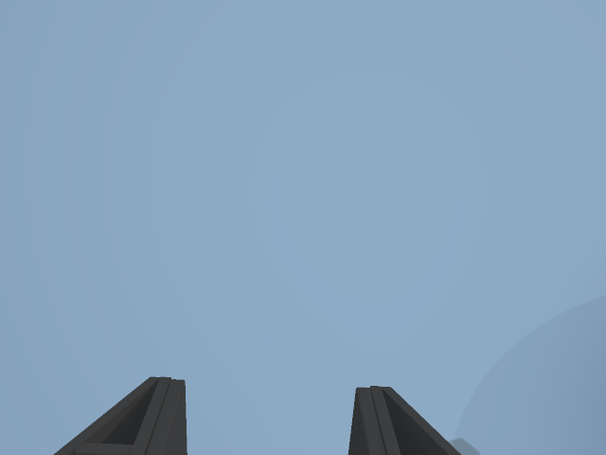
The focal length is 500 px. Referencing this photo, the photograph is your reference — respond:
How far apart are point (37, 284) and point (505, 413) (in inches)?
6.14

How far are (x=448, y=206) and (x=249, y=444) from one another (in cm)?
10.1

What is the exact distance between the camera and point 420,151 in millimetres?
146

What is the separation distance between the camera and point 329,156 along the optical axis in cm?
14.8

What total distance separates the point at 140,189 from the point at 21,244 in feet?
0.148

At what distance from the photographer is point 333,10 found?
0.141 meters

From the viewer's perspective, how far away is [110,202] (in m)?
0.155

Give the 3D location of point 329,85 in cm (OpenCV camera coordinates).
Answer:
(0.7, -4.1, 14.5)

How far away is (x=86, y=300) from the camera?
0.527 ft

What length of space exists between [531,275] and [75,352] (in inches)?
5.80

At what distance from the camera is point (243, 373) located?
6.36 inches

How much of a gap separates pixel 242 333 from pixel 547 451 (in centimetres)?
10.3

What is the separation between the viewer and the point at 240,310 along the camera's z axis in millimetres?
158

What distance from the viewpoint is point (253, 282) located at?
15.6 centimetres

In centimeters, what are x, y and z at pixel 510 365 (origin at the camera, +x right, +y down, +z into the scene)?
(6.4, 4.2, 15.6)

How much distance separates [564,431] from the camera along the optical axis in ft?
0.519

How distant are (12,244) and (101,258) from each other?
30 millimetres

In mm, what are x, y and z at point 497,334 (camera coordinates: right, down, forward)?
(59, 32, 154)
